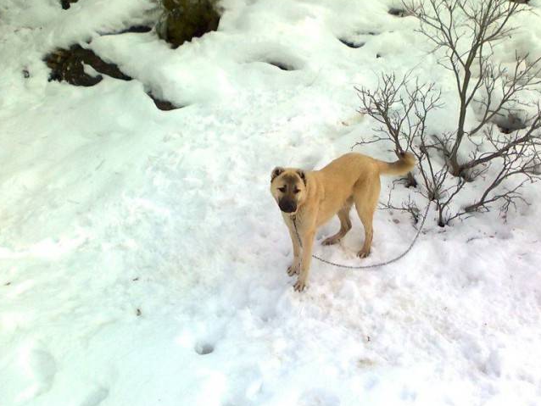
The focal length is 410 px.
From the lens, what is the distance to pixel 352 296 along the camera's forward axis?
3.92 metres

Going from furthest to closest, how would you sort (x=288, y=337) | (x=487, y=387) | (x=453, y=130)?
(x=453, y=130) → (x=288, y=337) → (x=487, y=387)

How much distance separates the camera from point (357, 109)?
6149 mm

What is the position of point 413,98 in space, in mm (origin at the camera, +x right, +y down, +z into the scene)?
(1774, -1289, 5015)

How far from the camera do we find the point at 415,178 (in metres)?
5.25

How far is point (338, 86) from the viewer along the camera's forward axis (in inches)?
258

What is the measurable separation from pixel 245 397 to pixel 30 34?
8695mm

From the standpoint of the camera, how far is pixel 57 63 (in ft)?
26.0

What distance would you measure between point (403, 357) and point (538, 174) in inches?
107

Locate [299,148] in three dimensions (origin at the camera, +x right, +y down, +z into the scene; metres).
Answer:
(0.42, -0.75, 5.71)

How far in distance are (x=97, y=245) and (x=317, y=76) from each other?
4.25 meters

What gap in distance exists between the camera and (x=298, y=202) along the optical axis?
11.8 ft

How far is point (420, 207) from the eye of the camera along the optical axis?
4924 mm

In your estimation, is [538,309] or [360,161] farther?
[360,161]

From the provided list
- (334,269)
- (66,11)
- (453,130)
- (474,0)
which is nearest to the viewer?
(334,269)

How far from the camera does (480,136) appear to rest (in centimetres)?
538

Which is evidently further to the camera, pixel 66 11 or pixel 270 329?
pixel 66 11

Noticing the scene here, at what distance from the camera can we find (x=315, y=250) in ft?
15.3

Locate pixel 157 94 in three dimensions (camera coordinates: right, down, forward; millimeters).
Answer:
(-1868, -1795, 6960)

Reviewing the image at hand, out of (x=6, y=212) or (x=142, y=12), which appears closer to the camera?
(x=6, y=212)

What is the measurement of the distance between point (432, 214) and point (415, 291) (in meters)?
1.29

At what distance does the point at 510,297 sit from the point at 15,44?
31.4 ft

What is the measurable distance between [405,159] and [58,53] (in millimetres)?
6936
